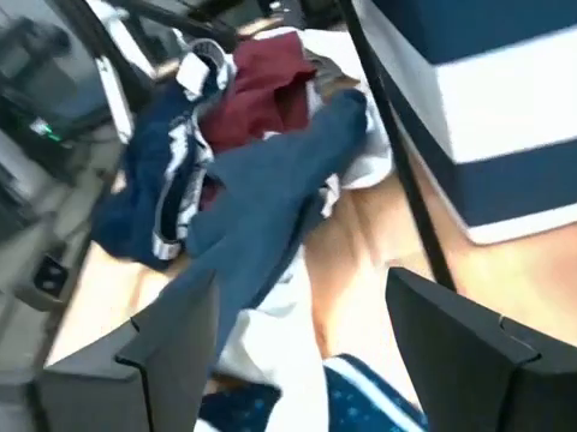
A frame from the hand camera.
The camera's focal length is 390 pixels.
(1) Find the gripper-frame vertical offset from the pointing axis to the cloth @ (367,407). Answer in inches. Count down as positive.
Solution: 5.0
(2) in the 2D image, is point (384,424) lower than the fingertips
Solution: yes
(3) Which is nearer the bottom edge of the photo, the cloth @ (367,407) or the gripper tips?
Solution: the cloth @ (367,407)
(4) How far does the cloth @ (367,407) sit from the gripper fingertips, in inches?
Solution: 6.1
